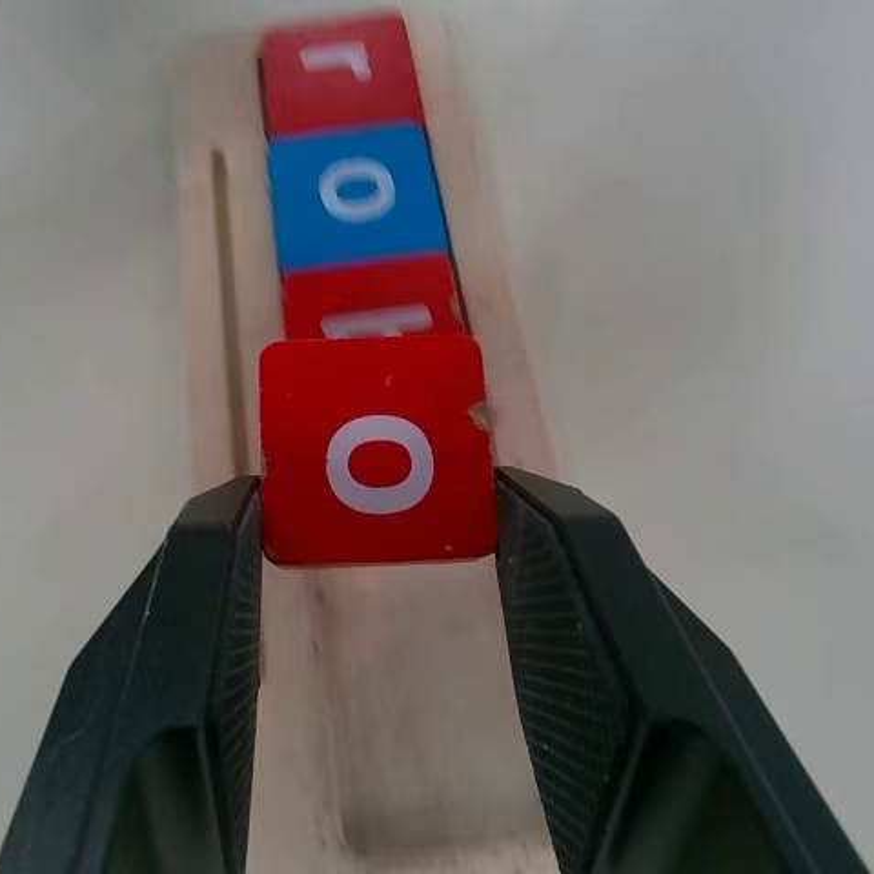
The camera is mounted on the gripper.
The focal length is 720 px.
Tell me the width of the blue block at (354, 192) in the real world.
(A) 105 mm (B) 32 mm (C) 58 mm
B
